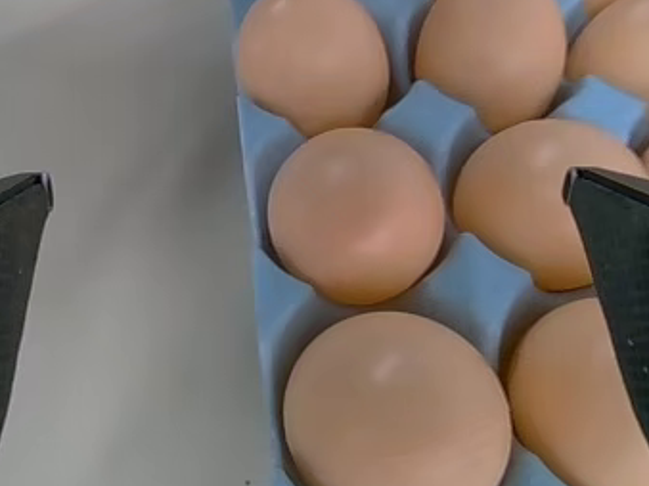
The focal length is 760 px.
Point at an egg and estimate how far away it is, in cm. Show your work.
Pixel: (393, 408)
Endpoints: (284, 423), (510, 423)
Size in pixels = 510 - 284 = 226 px
Real size ≈ 4.1 cm
Distance = focal length · real size / size in pixels = 760 · 4.1 / 226 = 13.8 cm
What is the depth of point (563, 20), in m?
0.220
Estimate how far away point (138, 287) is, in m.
0.194
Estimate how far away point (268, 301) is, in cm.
15.5
